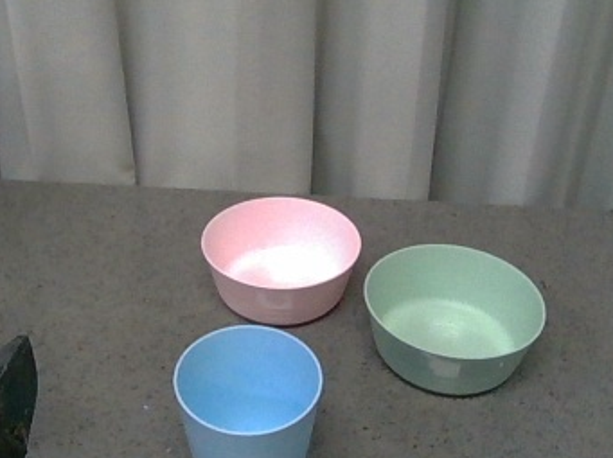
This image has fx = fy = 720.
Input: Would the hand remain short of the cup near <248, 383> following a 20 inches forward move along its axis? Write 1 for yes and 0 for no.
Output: 0
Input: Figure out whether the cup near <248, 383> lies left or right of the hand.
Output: Relative to the end effector, the cup near <248, 383> falls on the left.
